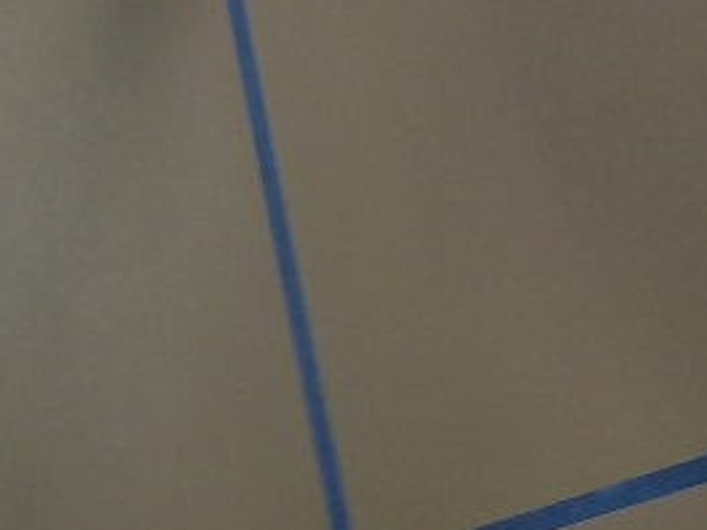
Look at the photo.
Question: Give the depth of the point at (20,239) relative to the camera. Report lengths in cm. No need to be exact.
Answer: 65 cm.

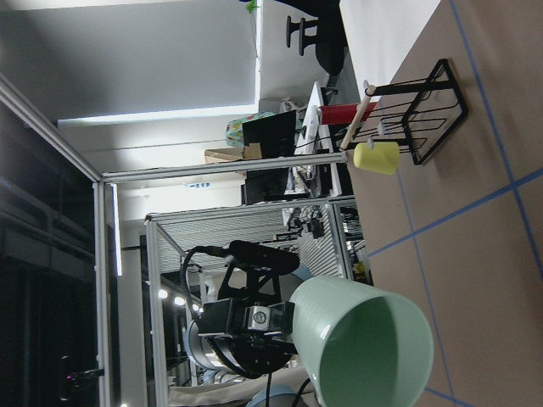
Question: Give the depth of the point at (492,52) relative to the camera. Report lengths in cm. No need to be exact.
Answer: 65 cm.

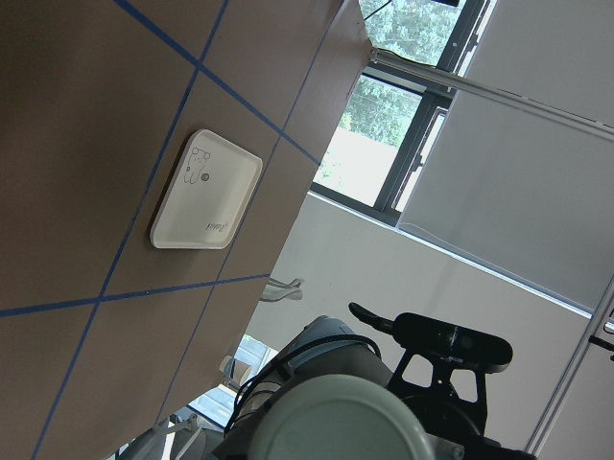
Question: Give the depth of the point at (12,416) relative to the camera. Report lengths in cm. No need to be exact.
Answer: 64 cm.

